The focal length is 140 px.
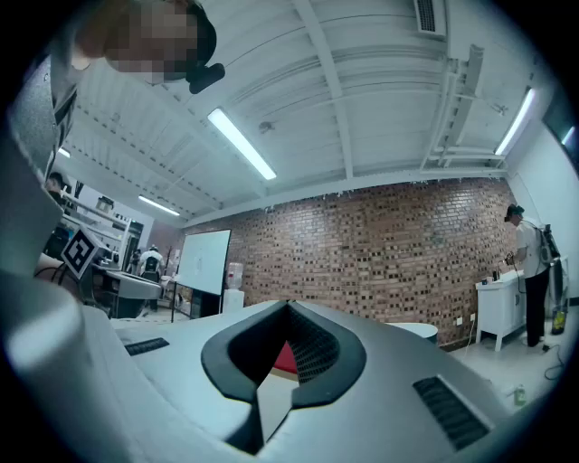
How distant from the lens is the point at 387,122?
1.488 meters

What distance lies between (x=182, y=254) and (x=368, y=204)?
377.0cm

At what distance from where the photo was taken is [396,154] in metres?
1.986

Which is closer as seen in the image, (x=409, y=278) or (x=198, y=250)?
(x=409, y=278)

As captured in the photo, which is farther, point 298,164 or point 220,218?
point 220,218

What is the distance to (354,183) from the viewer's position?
240.4 centimetres

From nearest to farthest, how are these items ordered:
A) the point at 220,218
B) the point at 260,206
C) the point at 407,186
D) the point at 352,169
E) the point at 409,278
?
1. the point at 409,278
2. the point at 407,186
3. the point at 352,169
4. the point at 260,206
5. the point at 220,218

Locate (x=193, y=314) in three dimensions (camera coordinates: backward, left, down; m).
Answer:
(-2.328, 2.029, 1.809)

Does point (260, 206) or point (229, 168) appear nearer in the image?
point (229, 168)

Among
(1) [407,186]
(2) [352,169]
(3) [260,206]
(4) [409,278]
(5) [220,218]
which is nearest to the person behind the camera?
(4) [409,278]

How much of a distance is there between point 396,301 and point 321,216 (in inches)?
72.34

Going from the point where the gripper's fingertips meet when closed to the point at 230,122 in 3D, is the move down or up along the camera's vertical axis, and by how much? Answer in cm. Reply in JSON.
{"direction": "up", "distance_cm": 140.9}

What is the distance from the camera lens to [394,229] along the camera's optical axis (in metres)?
1.834

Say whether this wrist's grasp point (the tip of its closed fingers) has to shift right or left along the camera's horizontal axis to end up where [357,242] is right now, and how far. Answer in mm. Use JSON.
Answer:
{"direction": "right", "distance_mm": 1130}

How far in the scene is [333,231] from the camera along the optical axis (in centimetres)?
227.3

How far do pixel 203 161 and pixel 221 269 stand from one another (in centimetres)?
224.4

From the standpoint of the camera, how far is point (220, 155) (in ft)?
7.268

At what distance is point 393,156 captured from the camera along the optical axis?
2.057 meters

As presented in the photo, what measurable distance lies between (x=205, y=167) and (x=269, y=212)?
5.749 ft

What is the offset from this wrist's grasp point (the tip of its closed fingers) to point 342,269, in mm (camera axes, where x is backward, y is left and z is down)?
(-1881, -862, 558)

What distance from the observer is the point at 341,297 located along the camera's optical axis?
1852 millimetres

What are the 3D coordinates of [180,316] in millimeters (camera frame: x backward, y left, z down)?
(-2783, 2912, 2362)

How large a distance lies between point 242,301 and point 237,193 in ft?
8.890

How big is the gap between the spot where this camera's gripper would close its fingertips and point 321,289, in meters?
2.174

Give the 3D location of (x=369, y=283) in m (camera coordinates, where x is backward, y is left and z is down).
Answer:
(-1.753, -1.208, 0.778)

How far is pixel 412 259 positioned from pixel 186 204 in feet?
19.900

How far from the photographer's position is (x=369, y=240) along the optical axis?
6.420ft
